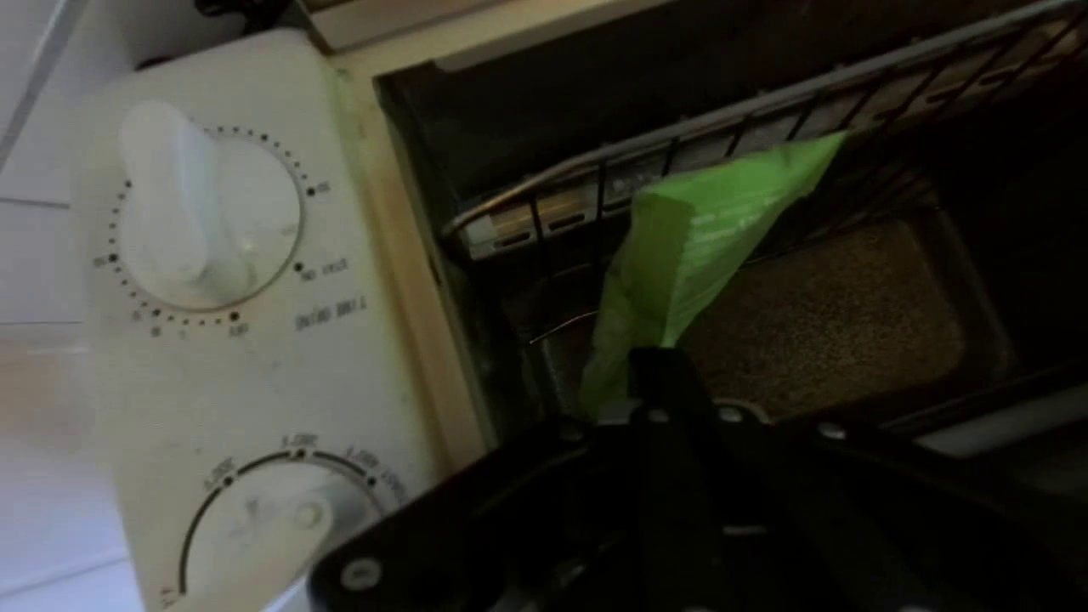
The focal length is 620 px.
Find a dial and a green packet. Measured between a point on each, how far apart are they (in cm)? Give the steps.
Dial: pixel (213, 211), depth ≈ 12.5 cm
Green packet: pixel (674, 286), depth ≈ 15.9 cm
Difference across the image ≈ 10.0 cm
Depth difference = 15.9 - 12.5 = 3.4 cm
Total distance = sqrt(difference across the image^2 + depth difference^2) = sqrt(10.0^2 + 3.4^2) = 10.6 cm
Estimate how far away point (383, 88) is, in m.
0.151
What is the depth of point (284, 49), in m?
0.139
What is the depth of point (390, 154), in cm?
14.3
